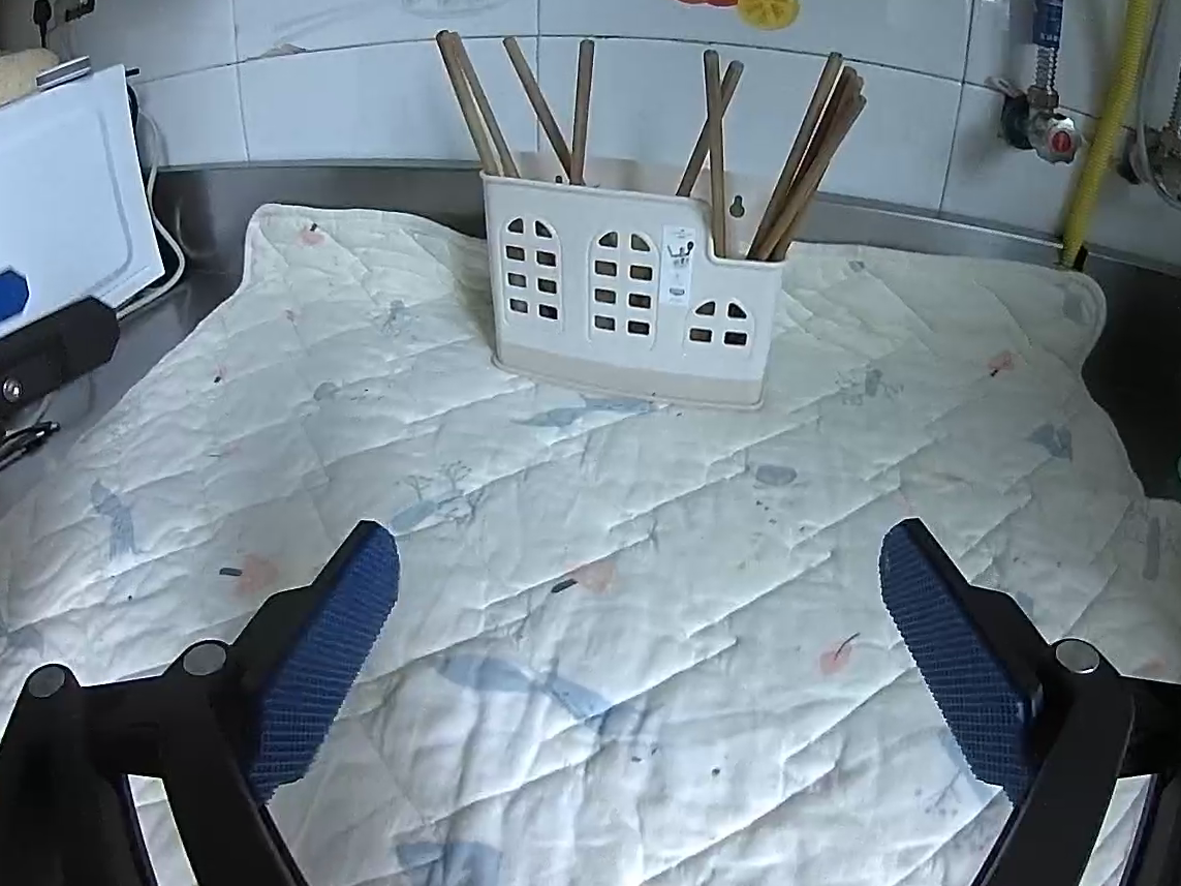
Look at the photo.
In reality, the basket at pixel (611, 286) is 18.7 cm wide.
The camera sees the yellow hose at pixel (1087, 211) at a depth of 41.5 cm.
